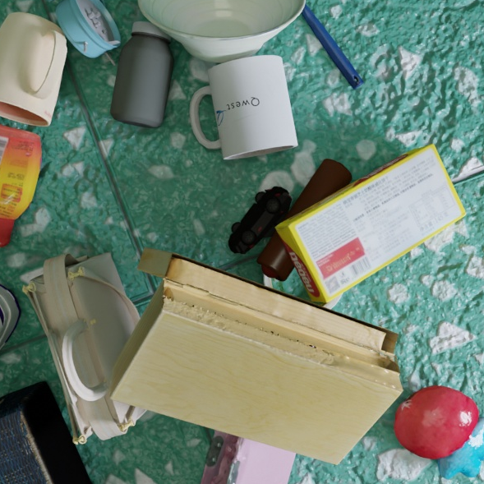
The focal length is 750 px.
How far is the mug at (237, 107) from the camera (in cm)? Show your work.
Edges: (190, 119), (290, 100)
Actual size ~ 11.3 cm
Size in the image = sqrt((290 - 190)**2 + (119 - 100)**2) = 102 px
Distance = focal length * actual size / size in the image = 750 * 11.3 / 102 = 83.1 cm
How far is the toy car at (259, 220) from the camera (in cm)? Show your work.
Edges: (284, 188), (234, 253)
Actual size ~ 9.2 cm
Size in the image = sqrt((284 - 234)**2 + (253 - 188)**2) = 82 px
Distance = focal length * actual size / size in the image = 750 * 9.2 / 82 = 84.1 cm
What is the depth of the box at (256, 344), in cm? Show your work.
Edges: (137, 324), (396, 399)
Actual size ~ 26.4 cm
Size in the image = sqrt((396 - 137)**2 + (399 - 324)**2) = 270 px
Distance = focal length * actual size / size in the image = 750 * 26.4 / 270 = 73.3 cm
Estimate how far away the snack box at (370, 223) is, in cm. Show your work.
Edges: (294, 268), (451, 181)
Actual size ~ 19.5 cm
Size in the image = sqrt((451 - 294)**2 + (268 - 181)**2) = 179 px
Distance = focal length * actual size / size in the image = 750 * 19.5 / 179 = 81.7 cm
